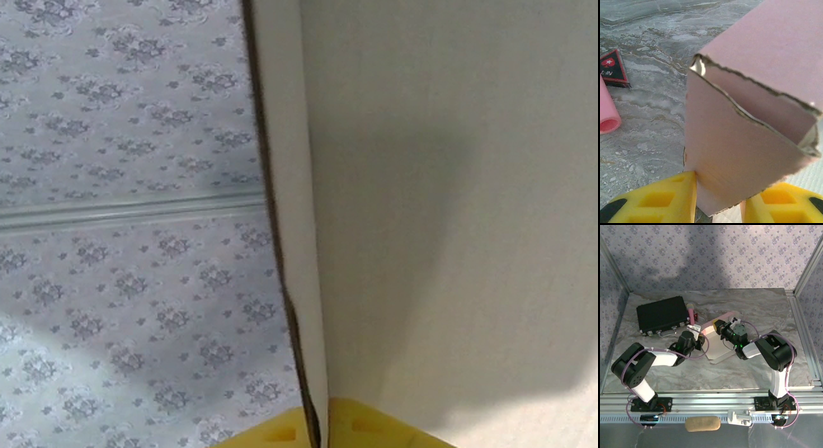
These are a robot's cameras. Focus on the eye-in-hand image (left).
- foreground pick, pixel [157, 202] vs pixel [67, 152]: pixel [67, 152]
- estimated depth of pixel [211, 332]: 72.9cm
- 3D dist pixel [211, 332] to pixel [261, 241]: 15.7cm
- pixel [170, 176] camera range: 75.4cm
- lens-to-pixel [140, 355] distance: 72.2cm
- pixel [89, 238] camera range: 80.4cm
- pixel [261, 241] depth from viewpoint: 78.1cm
